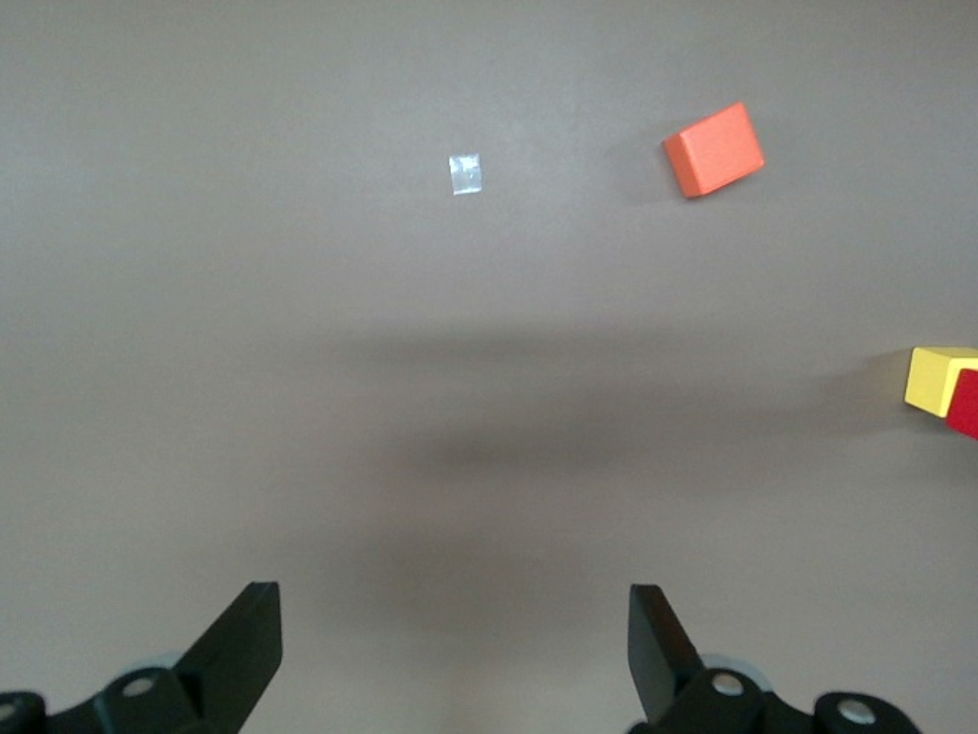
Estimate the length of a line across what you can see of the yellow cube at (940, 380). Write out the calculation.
True size: about 5.6 cm
Opposite edges: (935, 414), (946, 348)
Size in pixels = sqrt((946 - 935)^2 + (414 - 348)^2) = 67 px
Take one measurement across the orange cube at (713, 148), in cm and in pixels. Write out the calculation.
True size: about 4.8 cm
Opposite edges: (701, 122), (729, 183)
Size in pixels = sqrt((729 - 701)^2 + (183 - 122)^2) = 67 px
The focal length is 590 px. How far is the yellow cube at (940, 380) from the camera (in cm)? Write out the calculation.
Distance from the camera = focal length * true size / size in pixels = 590 * 5.6 / 67 = 49.3 cm
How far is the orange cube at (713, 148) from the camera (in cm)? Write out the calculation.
Distance from the camera = focal length * true size / size in pixels = 590 * 4.8 / 67 = 42.3 cm
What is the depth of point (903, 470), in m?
0.534
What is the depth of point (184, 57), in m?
0.468
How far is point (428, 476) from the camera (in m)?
0.550
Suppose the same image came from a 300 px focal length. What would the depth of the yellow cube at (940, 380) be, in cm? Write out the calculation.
Distance from the camera = focal length * true size / size in pixels = 300 * 5.6 / 67 = 25.1 cm
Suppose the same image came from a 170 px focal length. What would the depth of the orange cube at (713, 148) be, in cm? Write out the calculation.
Distance from the camera = focal length * true size / size in pixels = 170 * 4.8 / 67 = 12.2 cm
